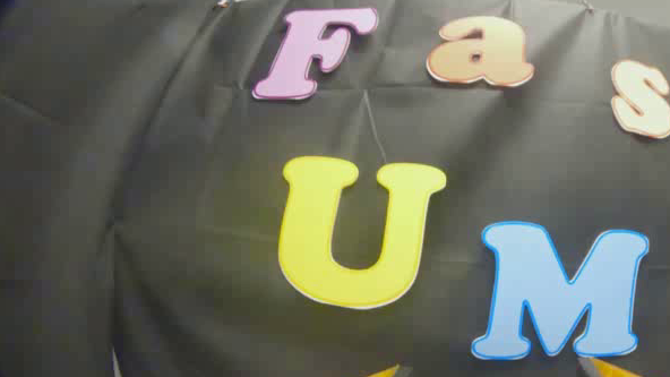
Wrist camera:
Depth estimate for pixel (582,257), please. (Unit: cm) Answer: 57.2 cm
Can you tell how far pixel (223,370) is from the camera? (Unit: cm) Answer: 73.7 cm
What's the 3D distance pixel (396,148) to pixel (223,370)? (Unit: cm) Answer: 70.5 cm
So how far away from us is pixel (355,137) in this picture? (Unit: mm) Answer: 791 mm
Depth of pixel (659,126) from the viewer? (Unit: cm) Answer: 57.7 cm
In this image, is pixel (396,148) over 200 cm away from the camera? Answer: no
